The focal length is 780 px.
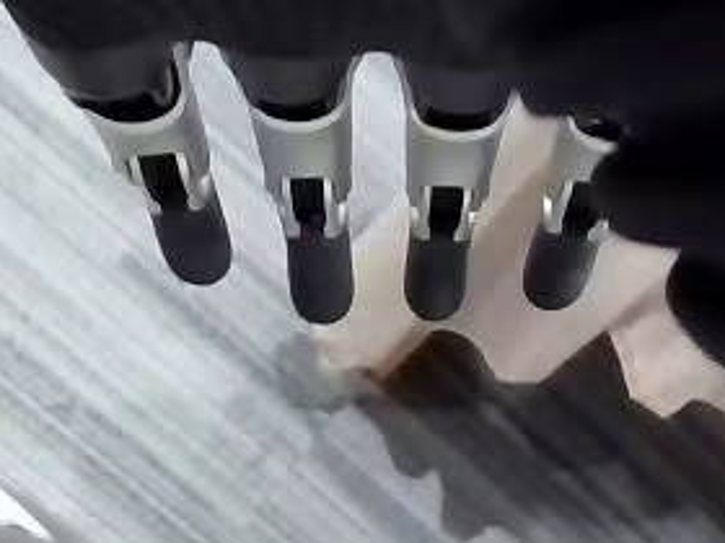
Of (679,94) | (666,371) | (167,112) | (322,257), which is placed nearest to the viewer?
(679,94)

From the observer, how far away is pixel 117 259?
0.65 metres

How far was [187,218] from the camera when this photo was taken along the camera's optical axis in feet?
0.53

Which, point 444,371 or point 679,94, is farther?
point 444,371

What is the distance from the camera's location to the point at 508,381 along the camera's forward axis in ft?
2.27

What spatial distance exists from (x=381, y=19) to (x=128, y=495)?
0.55 m

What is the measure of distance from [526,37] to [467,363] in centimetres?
63.7

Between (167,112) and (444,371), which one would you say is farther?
(444,371)

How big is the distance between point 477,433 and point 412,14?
1.991 feet

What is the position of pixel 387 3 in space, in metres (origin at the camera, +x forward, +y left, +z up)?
(0.082, -0.003, 0.025)

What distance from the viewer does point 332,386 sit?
0.65 metres

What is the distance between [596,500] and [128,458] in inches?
15.34

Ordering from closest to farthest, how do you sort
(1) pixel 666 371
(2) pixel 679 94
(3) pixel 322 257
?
1. (2) pixel 679 94
2. (3) pixel 322 257
3. (1) pixel 666 371

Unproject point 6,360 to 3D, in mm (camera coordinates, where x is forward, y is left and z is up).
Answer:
(598, 251, -68)

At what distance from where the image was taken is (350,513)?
0.60 m

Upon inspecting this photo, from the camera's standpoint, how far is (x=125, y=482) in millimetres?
574

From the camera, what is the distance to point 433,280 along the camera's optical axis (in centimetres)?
18.8

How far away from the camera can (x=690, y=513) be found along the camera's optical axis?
2.200 feet

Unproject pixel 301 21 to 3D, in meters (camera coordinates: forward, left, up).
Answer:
(0.089, 0.006, 0.025)

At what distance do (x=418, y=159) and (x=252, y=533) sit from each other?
0.48 metres

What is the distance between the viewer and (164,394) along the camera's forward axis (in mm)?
612

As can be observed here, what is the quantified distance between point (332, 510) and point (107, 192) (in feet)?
1.02

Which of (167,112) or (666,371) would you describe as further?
(666,371)
